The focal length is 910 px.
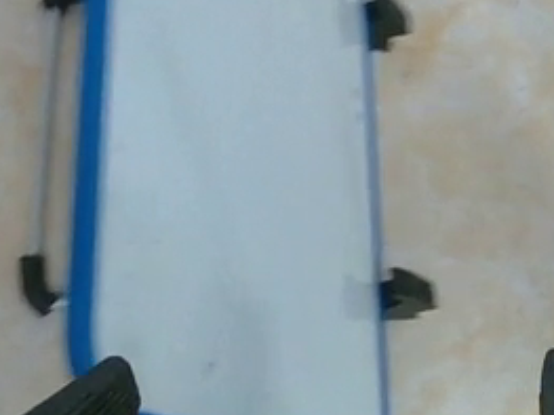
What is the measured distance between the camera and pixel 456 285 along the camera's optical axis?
433mm

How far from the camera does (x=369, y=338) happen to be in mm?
374

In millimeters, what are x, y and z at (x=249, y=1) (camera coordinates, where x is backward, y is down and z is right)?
(-318, -70, -9)

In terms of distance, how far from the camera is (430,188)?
0.449 meters

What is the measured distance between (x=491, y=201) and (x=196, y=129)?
0.234 meters

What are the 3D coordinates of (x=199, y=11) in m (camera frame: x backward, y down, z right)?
(-0.279, -0.058, -0.023)

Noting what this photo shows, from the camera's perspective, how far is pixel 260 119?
30.8cm

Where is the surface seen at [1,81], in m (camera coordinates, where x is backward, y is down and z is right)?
(-0.413, -0.055, -0.120)

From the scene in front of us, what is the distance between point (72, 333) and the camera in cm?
19.8

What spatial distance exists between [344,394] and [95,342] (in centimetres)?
15.9

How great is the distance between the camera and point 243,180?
28.7 centimetres

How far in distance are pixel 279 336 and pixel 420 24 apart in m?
0.250

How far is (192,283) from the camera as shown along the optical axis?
0.245 meters

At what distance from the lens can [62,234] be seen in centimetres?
39.5

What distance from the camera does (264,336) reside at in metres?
0.281
